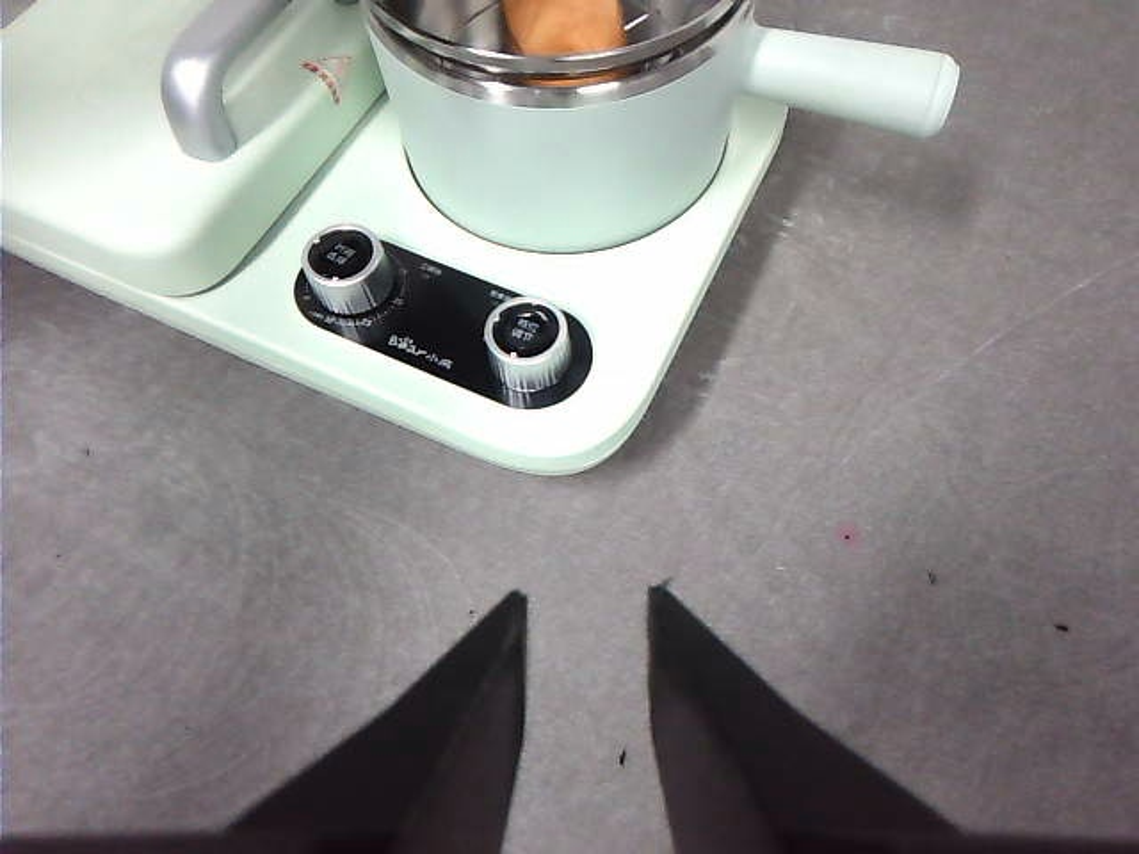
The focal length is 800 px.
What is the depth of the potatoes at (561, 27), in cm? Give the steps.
True size: about 4.5 cm
Opposite edges: (509, 27), (622, 27)
Apparent size = 622 - 509 = 113 px
Distance from the camera = focal length * true size / apparent size = 800 * 4.5 / 113 = 31.9 cm
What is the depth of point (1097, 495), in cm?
35.3
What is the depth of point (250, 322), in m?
0.338
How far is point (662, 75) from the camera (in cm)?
28.4
